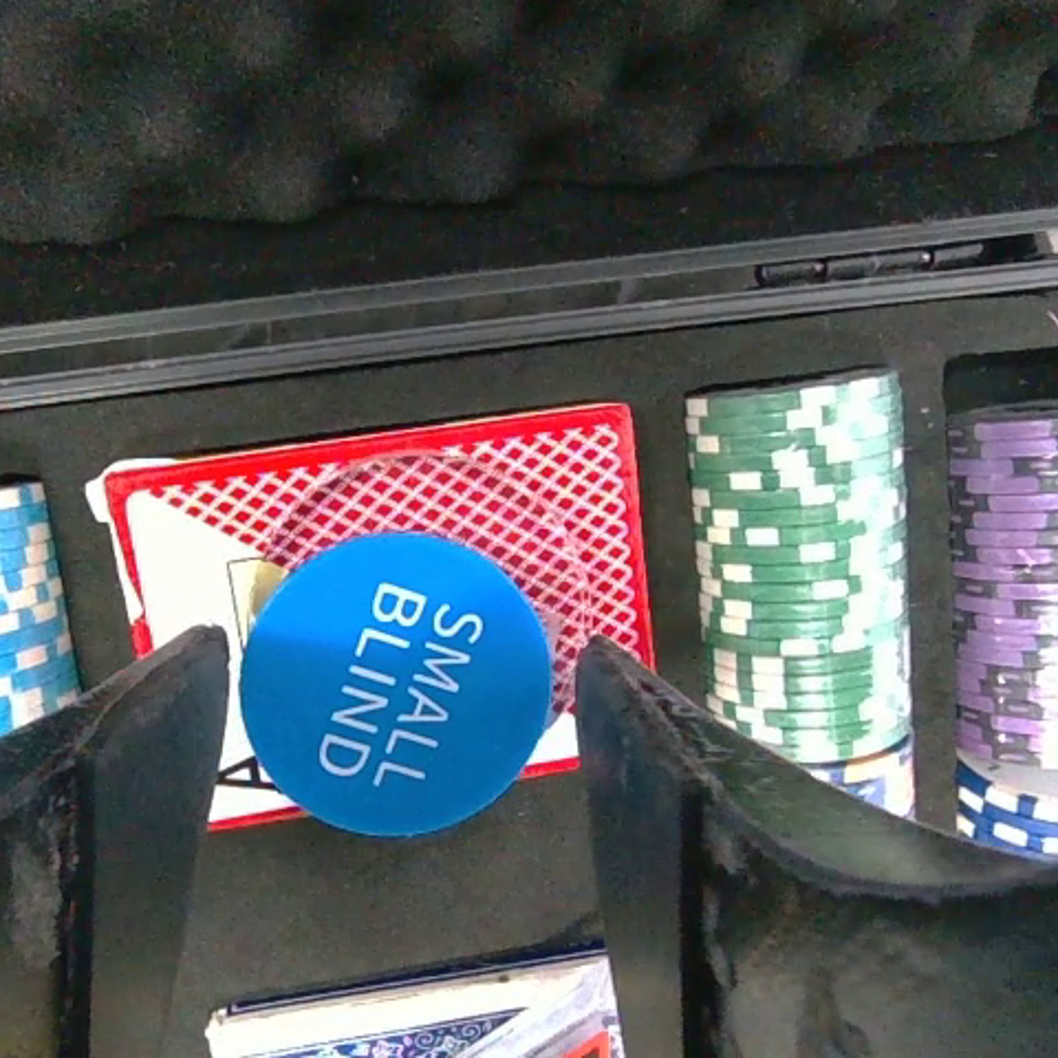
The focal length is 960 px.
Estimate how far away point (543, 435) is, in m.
0.163
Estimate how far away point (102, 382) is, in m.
0.159
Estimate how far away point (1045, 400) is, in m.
0.185
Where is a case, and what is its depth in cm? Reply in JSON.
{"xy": [54, 241], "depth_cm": 15.7}
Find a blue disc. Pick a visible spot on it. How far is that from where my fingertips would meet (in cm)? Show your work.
Where the fingertips would meet: pixel (399, 647), depth ≈ 14.9 cm
Blue disc: pixel (397, 651), depth ≈ 15.1 cm
Ahead = object depth - fingertip depth = 15.1 - 14.9 = 0.2 cm
Right of the fingertips ≈ 0.0 cm
Down from the fingertips ≈ 0.1 cm
Distance = sqrt(ahead^2 + right^2 + down^2) = sqrt(0.2^2 + 0.0^2 + 0.1^2) = 0.2 cm
